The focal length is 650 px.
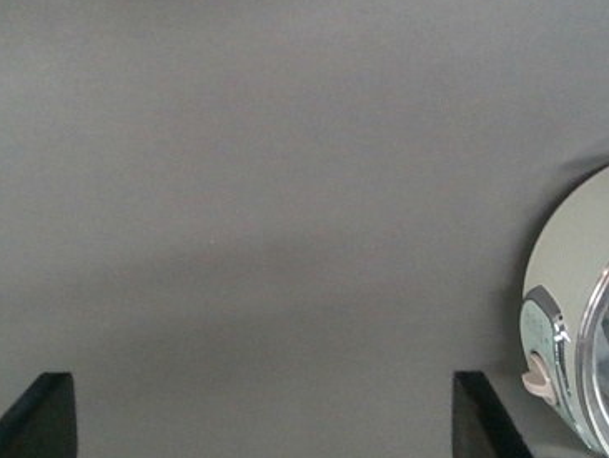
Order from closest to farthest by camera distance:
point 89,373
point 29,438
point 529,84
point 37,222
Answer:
point 29,438 < point 529,84 < point 37,222 < point 89,373

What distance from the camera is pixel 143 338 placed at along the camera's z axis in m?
0.589

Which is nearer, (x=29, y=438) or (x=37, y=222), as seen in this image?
(x=29, y=438)

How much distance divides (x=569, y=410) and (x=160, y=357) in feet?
1.119

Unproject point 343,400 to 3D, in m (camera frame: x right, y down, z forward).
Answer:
(0.035, 0.154, 0.599)

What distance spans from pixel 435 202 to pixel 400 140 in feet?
0.200

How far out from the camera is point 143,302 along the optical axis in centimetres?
58.0

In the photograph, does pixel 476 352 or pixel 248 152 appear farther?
pixel 476 352

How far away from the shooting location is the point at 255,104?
531mm

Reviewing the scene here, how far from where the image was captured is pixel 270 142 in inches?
21.22

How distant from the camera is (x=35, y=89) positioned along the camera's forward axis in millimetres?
532

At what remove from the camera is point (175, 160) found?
0.545 meters

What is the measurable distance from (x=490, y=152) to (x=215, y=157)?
0.230 metres

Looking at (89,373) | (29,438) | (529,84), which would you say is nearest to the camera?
(29,438)

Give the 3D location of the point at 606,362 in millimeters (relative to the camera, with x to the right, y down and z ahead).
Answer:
(217, 95, 475)

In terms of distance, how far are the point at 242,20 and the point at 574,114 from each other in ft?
0.933

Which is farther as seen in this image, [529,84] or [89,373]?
[89,373]

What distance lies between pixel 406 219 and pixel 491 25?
17.3 centimetres

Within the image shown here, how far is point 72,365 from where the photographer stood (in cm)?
59.8

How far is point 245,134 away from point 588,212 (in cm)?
27.4

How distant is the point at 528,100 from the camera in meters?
0.524

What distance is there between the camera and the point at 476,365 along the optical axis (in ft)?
1.926

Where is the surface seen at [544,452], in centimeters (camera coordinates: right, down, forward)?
(21.7, 20.0, 60.4)
